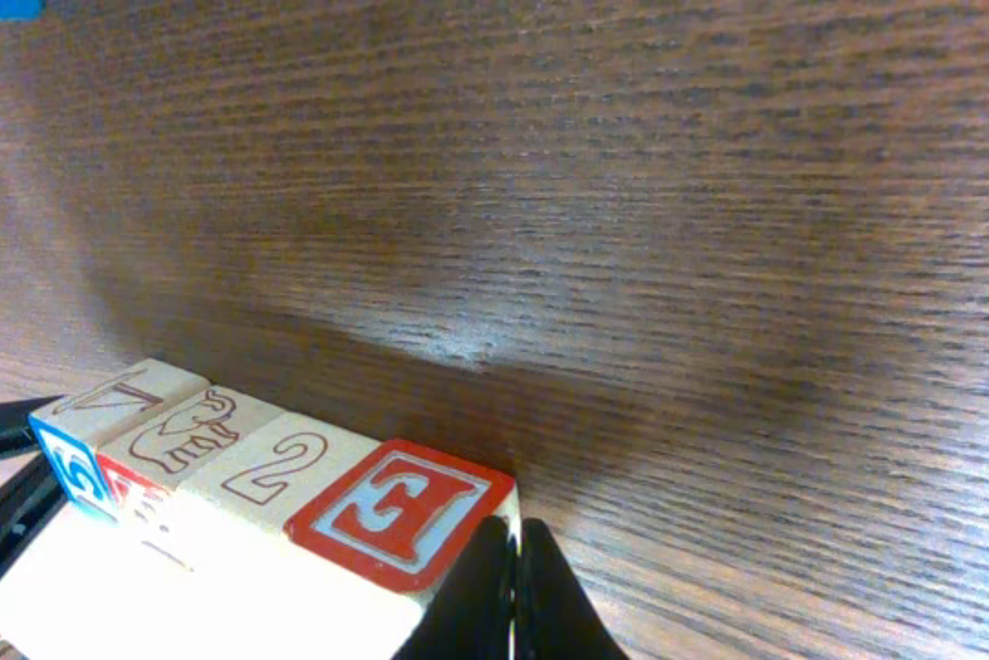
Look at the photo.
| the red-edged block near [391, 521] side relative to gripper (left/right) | left |
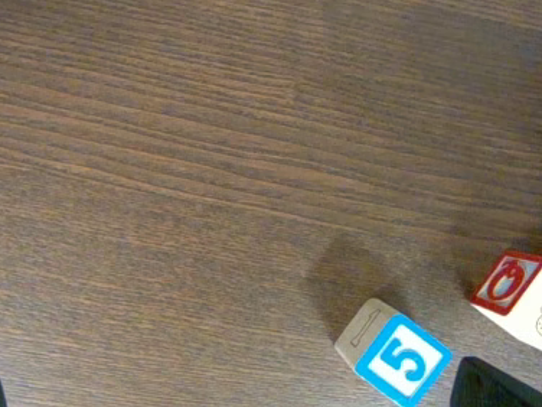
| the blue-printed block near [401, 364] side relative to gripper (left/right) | right |
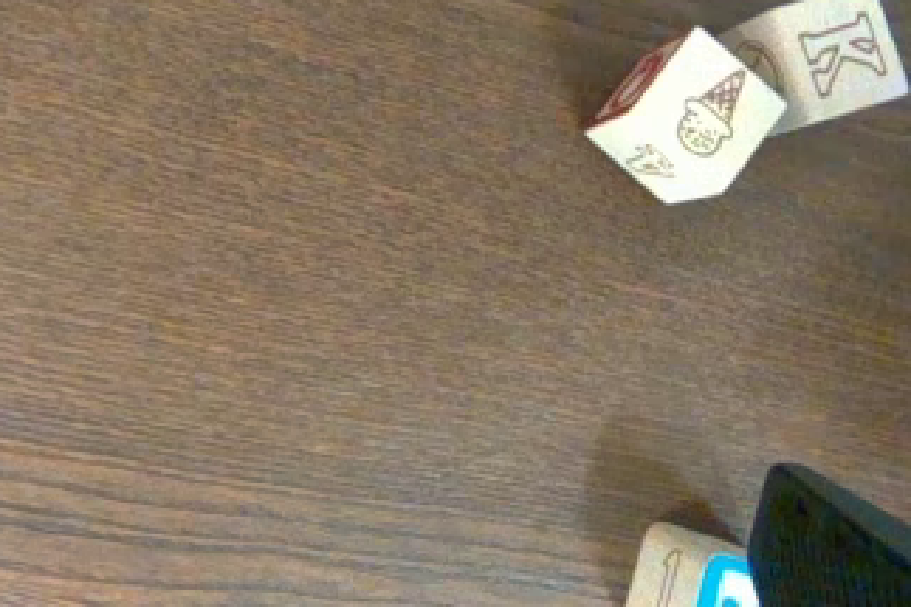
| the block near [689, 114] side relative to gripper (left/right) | right |
